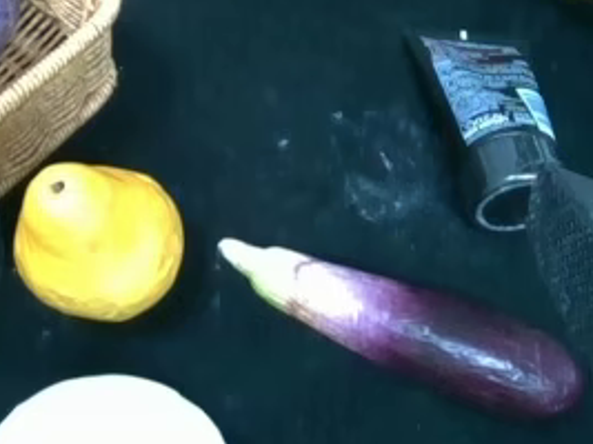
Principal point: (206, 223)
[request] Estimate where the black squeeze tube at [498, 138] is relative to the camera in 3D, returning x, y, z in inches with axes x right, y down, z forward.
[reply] (5.6, -1.6, 13.8)
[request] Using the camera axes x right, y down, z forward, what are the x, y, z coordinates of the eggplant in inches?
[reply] (3.8, 1.9, 12.3)
